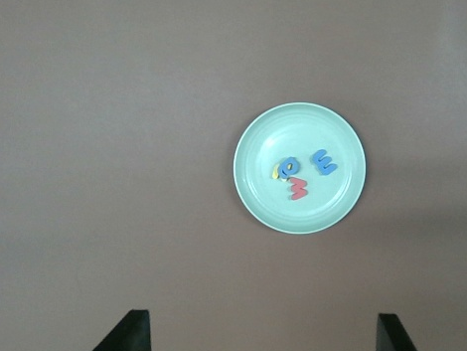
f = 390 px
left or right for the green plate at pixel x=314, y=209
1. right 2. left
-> 1
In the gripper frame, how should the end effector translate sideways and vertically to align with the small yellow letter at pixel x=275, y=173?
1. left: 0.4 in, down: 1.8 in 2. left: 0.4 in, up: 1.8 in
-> 2
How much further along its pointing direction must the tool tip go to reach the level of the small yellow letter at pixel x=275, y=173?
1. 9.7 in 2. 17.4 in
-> 2
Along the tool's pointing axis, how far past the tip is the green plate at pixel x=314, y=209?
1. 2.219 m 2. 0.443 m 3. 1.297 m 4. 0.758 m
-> 2
